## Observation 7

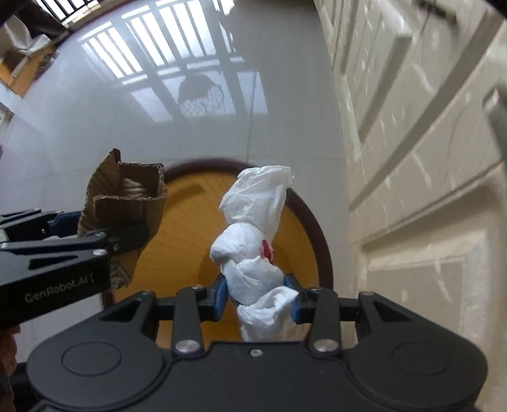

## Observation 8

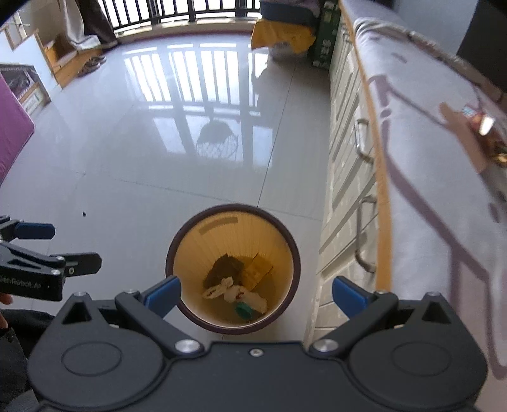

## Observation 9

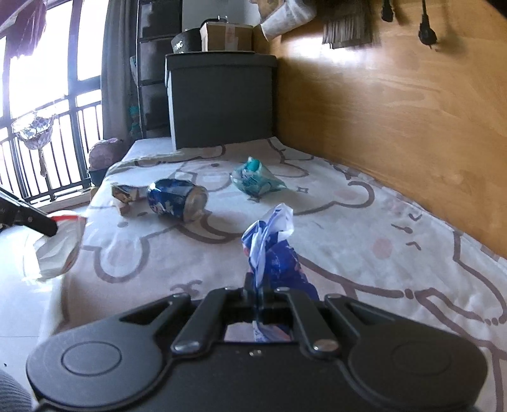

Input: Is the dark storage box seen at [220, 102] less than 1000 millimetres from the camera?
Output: Yes.
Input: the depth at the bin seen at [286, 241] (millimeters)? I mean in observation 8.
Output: 442
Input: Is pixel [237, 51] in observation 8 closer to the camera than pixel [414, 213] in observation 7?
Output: No.
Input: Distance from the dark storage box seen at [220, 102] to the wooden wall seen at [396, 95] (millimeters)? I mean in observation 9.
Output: 545
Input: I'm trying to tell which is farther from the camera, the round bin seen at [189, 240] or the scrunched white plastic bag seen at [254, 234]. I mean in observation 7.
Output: round bin
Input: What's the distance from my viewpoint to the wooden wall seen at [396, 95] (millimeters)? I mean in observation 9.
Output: 350
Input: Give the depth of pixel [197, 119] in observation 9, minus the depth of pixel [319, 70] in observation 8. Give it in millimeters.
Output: -476
